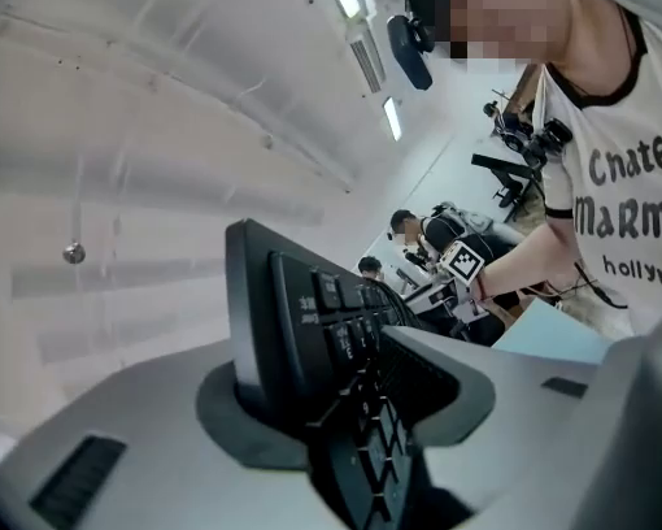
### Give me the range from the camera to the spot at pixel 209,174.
1.96m.

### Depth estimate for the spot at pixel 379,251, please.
4.43m.

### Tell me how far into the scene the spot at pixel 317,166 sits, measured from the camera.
3.02m.

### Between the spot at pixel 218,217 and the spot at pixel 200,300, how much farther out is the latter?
0.93m.

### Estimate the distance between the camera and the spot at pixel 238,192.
2.49m.

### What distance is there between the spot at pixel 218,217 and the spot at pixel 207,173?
0.76m.

